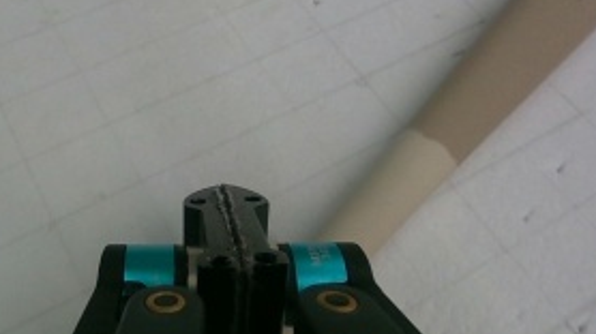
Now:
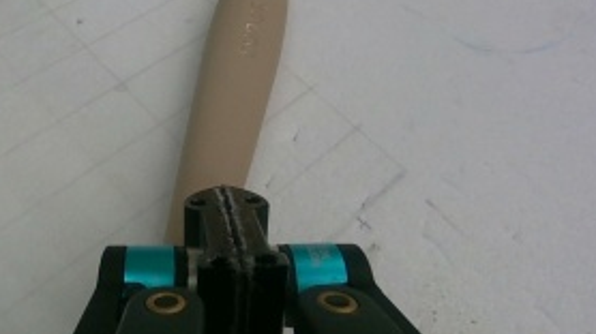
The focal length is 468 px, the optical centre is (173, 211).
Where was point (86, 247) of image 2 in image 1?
hidden
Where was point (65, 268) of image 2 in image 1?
hidden
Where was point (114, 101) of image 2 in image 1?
[354, 96]
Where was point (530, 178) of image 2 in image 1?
out of view
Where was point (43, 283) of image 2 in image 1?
hidden
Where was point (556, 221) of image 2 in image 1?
out of view
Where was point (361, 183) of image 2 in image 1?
out of view
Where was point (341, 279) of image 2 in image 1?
on the gripper
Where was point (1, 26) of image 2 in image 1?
out of view
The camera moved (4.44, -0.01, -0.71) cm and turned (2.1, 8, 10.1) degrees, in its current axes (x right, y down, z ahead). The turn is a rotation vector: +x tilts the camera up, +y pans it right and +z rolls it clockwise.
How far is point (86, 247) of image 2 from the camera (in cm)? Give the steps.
In image 1: hidden, so can't triangulate
Depth ≈ 12.3 cm
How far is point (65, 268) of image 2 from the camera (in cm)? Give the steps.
In image 1: hidden, so can't triangulate
Depth ≈ 12.1 cm
